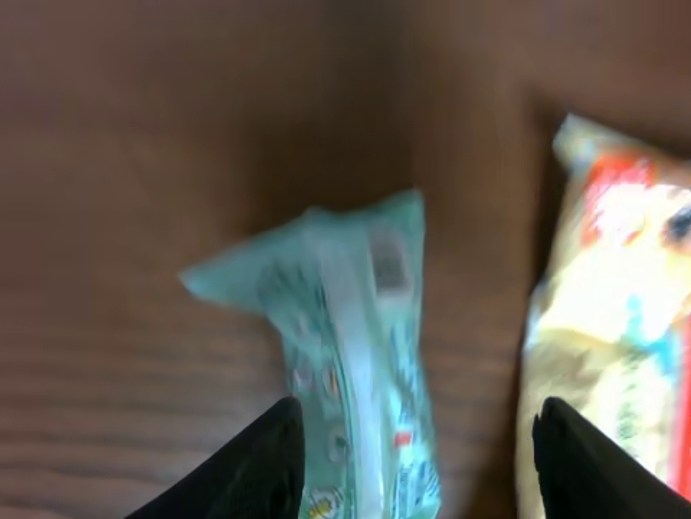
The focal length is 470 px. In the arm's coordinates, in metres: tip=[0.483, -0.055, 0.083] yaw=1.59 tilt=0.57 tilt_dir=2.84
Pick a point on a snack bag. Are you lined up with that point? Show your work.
Snack bag: pixel (687, 332)
Going straight down, the gripper lands at: (381, 384)
Offset right in the image ≈ 0.104 m
Offset up in the image ≈ 0.015 m
Image right, in the arm's axes = (cos(yaw), sin(yaw)) = (cos(1.59), sin(1.59)) = (-0.019, 1.000)
Image up, in the arm's axes = (-sin(yaw), cos(yaw)) = (-1.000, -0.019)
Move = offset right × image right + offset up × image up = 0.104 × (-0.019, 1.000) + 0.015 × (-1.000, -0.019) = (-0.017, 0.104) m
Target = tip + move = (0.483, -0.055) + (-0.017, 0.104) = (0.466, 0.049) m
Length of the move = √((-0.017)² + 0.104²) = 0.105 m
Lined up (within 0.02 m)? 0.105 ≥ 0.02, so no
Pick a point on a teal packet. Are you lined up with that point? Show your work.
Teal packet: pixel (363, 346)
Going straight down, the gripper lands at: (381, 384)
Offset right in the image ≈ -0.006 m
Offset up in the image ≈ 0.011 m
Image right, in the arm's axes = (cos(yaw), sin(yaw)) = (cos(1.59), sin(1.59)) = (-0.019, 1.000)
Image up, in the arm's axes = (-sin(yaw), cos(yaw)) = (-1.000, -0.019)
Move = offset right × image right + offset up × image up = -0.006 × (-0.019, 1.000) + 0.011 × (-1.000, -0.019) = (-0.011, -0.006) m
Target = tip + move = (0.483, -0.055) + (-0.011, -0.006) = (0.472, -0.061) m
Length of the move = √((-0.011)² + (-0.006)²) = 0.013 m
Lined up (within 0.02 m)? 0.013 < 0.02, so yes
